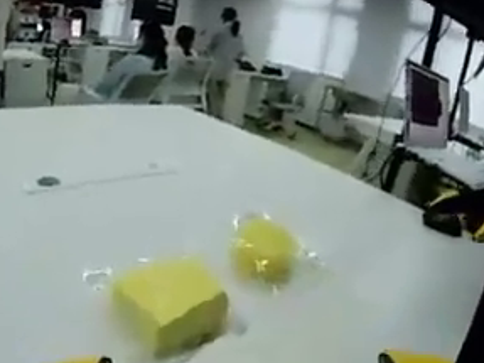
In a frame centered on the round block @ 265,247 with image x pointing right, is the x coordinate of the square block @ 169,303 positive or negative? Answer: Negative.
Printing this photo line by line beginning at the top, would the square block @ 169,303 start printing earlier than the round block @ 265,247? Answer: No.
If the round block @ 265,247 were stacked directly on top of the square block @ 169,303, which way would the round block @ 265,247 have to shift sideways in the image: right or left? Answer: Left.
